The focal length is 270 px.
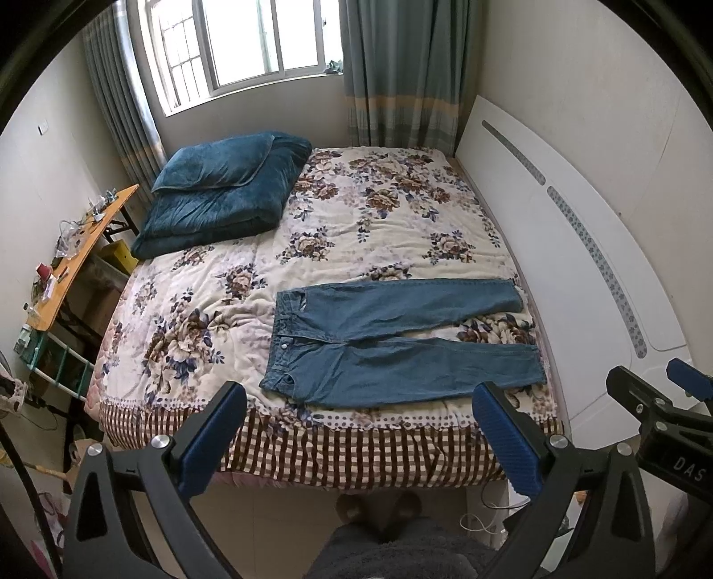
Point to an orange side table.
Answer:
(76, 250)

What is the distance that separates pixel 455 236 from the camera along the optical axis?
1.106 metres

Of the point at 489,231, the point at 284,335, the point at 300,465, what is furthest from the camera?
the point at 489,231

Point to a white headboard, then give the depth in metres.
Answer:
(579,250), 0.695 metres

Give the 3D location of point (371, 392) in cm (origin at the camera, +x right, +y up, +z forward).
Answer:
(3.5, -24.7, 73.3)

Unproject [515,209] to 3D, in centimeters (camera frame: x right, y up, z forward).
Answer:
(71.4, 42.9, 105.2)

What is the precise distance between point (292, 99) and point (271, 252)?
4.147 feet

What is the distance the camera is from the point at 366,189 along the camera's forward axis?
1.288 m

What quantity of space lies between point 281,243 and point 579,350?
47.48 inches

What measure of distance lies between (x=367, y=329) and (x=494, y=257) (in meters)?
0.636

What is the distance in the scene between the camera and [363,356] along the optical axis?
2.601ft

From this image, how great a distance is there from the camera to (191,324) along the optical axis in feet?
2.847

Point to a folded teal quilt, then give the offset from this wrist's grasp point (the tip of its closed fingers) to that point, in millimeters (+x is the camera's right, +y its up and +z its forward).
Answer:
[223, 192], offset (-659, 576, 1006)

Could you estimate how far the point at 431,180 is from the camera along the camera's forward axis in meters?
1.347

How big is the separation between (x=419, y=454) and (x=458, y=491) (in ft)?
1.870

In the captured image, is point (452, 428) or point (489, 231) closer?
point (452, 428)

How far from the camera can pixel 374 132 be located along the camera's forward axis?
1.601 metres

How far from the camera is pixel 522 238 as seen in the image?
1013mm

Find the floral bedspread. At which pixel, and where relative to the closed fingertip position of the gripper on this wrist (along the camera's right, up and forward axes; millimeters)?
(357,223), offset (-9, 381, 1021)

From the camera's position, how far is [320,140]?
1.734 m

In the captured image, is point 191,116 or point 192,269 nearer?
point 192,269
